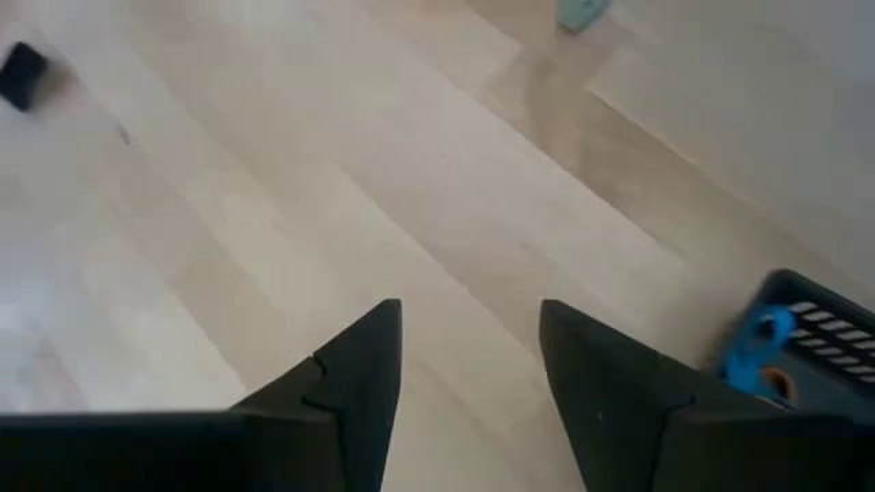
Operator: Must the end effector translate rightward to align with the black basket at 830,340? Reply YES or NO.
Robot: YES
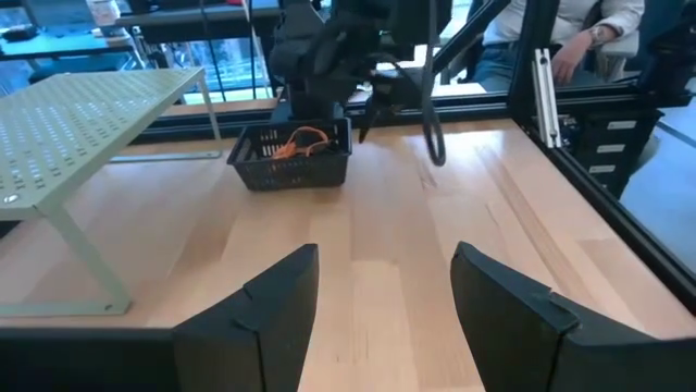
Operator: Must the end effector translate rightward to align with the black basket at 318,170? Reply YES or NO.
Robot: NO
